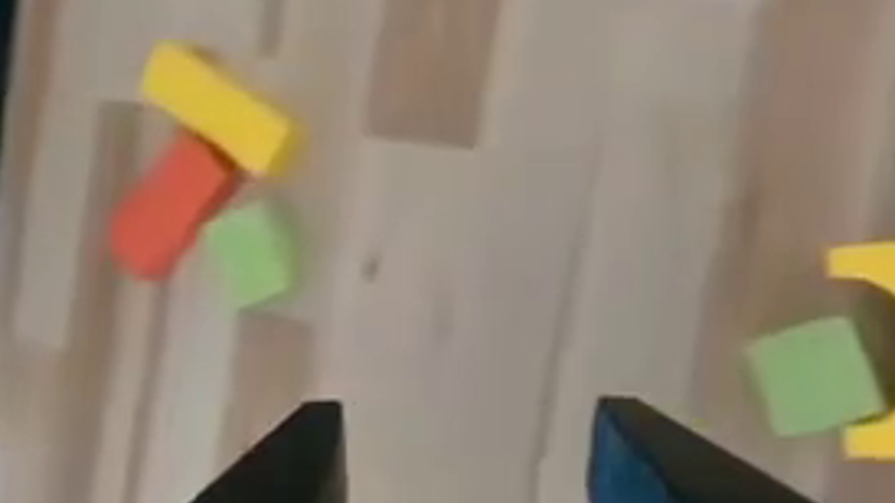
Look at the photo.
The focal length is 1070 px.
Q: Using clock directions with 12 straight ahead, is the green block at column 814, row 373 nearer 9 o'clock or 3 o'clock for someone behind the camera facing the same way?
A: 3 o'clock
Q: Suppose a calibration error shifted a marker from the yellow block at column 191, row 86 to the green block at column 814, row 373. In which direction is the shift, left or right?
A: right
